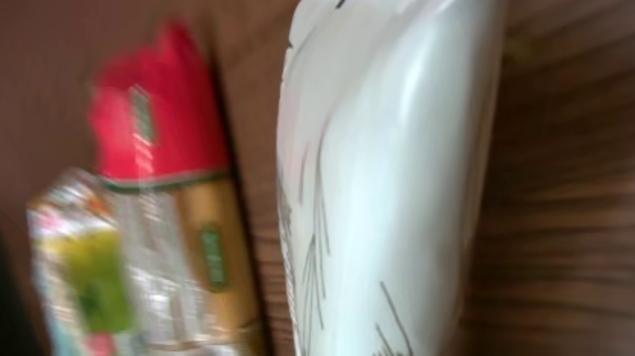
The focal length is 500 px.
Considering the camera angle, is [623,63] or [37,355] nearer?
[623,63]

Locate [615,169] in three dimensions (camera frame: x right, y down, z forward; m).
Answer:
(0.088, -0.003, 0.138)

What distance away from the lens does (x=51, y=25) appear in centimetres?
35.1

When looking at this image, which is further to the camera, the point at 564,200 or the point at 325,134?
the point at 564,200

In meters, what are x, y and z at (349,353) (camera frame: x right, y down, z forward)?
(0.005, 0.027, 0.073)

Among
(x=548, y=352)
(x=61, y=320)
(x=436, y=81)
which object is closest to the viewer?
(x=436, y=81)

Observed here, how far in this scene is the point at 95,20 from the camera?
312mm

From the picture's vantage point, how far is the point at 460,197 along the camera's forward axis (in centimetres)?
7.0

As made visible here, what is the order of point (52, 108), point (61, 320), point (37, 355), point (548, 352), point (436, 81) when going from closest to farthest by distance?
point (436, 81) < point (548, 352) < point (61, 320) < point (52, 108) < point (37, 355)

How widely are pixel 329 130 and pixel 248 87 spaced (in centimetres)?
16.6

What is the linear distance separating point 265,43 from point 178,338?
0.474 ft

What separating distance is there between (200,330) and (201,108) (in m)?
0.105

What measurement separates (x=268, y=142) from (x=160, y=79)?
0.054 meters

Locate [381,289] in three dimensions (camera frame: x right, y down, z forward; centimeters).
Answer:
(0.9, 1.6, 7.1)

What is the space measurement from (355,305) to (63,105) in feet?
1.136

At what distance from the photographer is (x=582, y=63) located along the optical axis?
14.0 centimetres

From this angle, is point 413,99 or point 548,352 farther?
point 548,352

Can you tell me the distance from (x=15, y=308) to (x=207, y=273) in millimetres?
372

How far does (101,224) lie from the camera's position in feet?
0.965

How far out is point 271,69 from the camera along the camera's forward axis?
22.3 centimetres

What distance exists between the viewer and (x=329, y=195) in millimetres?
75

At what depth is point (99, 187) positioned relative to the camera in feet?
0.973

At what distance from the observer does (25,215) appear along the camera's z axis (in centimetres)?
44.7
